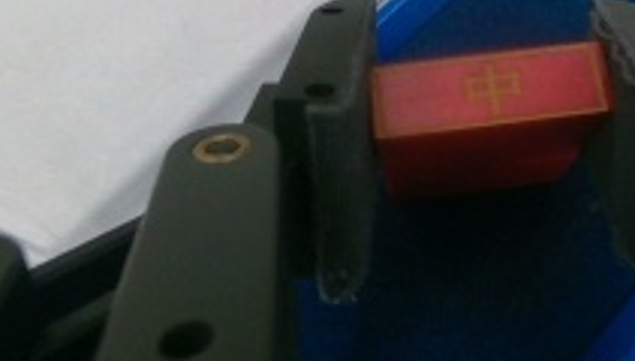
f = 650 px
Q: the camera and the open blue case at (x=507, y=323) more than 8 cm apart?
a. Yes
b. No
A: a
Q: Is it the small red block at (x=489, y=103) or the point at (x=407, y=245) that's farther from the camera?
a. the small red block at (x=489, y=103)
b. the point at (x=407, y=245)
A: b
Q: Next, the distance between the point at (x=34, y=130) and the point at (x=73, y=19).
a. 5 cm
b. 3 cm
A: b
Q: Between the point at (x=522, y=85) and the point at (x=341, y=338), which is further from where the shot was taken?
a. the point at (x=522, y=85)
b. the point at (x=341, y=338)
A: b
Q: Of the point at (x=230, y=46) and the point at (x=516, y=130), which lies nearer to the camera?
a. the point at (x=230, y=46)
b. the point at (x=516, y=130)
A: b
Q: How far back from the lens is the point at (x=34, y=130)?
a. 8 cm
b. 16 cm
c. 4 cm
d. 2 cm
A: b
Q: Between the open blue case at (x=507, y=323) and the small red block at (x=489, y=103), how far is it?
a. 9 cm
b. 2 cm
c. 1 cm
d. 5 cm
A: d
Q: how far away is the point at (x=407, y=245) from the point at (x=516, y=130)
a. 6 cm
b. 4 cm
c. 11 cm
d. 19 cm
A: b
